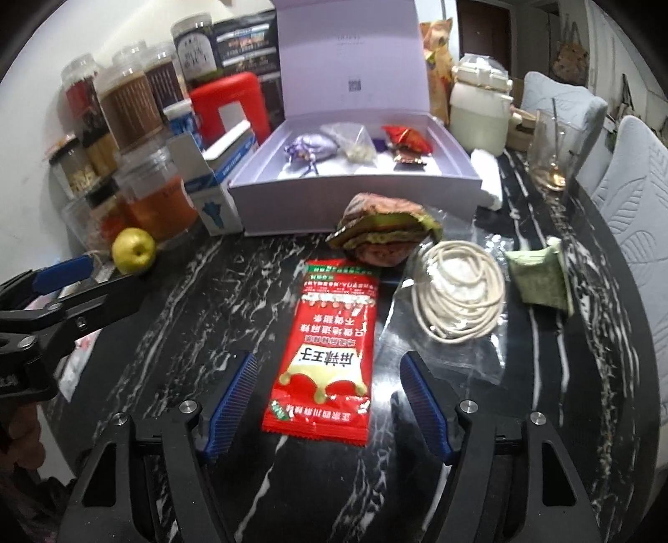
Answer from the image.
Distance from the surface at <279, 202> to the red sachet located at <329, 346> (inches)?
About 5.2 inches.
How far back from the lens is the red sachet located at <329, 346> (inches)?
About 6.0 inches.
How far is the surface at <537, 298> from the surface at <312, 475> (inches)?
About 7.7 inches.
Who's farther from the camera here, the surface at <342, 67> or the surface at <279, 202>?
The surface at <342, 67>.
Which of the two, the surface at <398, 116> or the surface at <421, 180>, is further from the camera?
The surface at <398, 116>.
